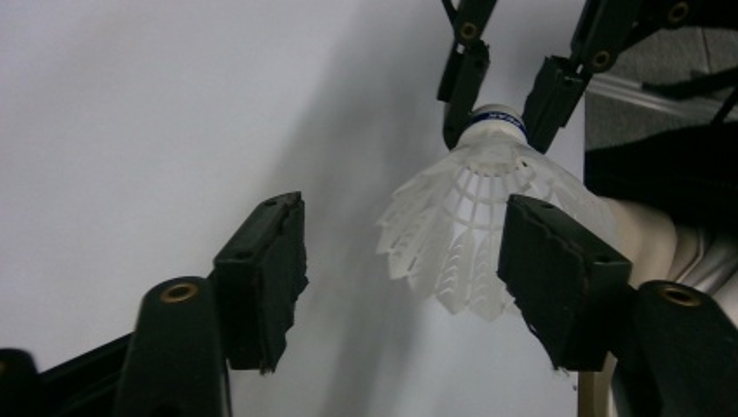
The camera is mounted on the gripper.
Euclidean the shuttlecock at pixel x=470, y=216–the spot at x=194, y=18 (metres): 0.282
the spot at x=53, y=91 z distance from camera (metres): 0.253
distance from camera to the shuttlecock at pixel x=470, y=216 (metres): 0.133
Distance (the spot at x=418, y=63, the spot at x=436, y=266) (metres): 0.201
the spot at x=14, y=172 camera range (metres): 0.222
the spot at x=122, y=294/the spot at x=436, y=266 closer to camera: spot at x=436, y=266
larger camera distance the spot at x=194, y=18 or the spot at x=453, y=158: spot at x=194, y=18
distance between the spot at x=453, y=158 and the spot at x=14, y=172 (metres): 0.256
